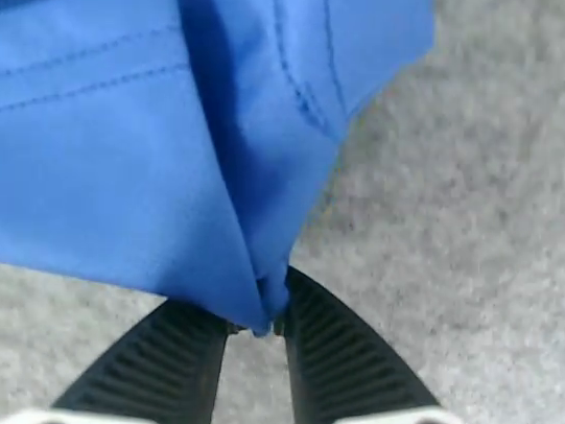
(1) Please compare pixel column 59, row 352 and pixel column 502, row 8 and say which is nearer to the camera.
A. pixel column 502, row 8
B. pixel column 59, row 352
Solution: A
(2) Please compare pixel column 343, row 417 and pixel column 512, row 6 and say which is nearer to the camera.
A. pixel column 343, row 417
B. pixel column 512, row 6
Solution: A
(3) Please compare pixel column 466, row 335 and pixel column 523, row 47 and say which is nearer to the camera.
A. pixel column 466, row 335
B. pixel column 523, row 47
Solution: B
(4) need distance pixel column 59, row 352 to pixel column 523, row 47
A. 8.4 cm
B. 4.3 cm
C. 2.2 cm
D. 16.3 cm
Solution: D
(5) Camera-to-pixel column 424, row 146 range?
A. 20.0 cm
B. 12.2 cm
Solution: B
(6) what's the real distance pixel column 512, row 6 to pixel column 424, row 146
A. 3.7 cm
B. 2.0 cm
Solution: A
